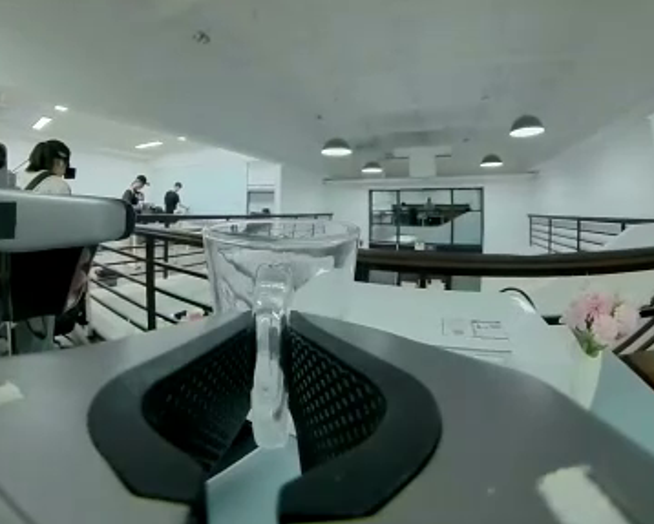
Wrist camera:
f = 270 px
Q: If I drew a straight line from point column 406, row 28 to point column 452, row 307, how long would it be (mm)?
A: About 3960 mm, straight-line.
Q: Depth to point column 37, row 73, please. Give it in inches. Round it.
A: Maybe 54 in.
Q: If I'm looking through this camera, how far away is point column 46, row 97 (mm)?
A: Its depth is about 1586 mm.
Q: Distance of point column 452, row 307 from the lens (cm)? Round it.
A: Looks like 52 cm.
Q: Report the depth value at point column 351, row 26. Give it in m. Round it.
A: Close to 2.77 m.
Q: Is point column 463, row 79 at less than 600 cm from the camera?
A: yes
